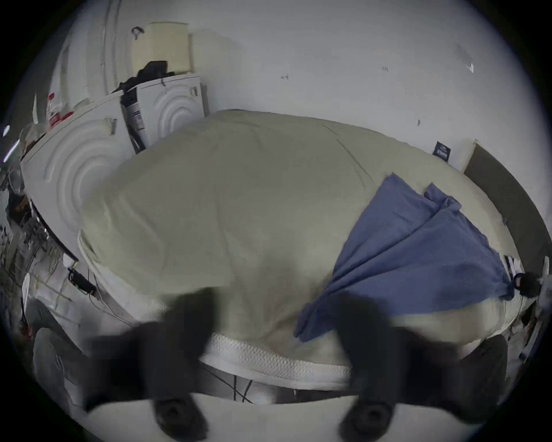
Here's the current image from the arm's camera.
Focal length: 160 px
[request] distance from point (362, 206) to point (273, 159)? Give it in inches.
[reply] Around 10.1 inches.
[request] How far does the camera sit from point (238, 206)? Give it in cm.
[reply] About 29.7 centimeters.
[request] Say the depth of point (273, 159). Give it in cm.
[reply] About 41.8 centimeters from the camera.
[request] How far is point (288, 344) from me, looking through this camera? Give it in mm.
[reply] Roughly 156 millimeters.
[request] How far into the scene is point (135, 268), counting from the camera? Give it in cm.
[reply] 20.1 centimeters from the camera.
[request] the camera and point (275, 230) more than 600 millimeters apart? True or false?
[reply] False.
